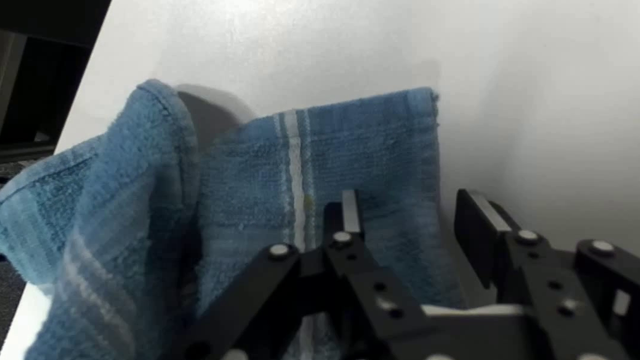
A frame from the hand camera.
Q: Can you see whether the spot at pixel (x=149, y=286) or the cloth at (x=244, y=191) is farther from the camera?
A: the cloth at (x=244, y=191)
Q: i need the depth for the spot at pixel (x=442, y=45)
Roughly is fine.
A: around 162 mm
Q: please estimate depth for the white tabletop at (x=587, y=101)
Roughly is fine.
A: around 156 mm
Q: What's the depth of the spot at pixel (x=626, y=184) in this frame? Roughly is fine.
A: around 158 mm
Q: Out of the spot at pixel (x=298, y=144) and the spot at pixel (x=110, y=211), which is closer in?
A: the spot at pixel (x=110, y=211)
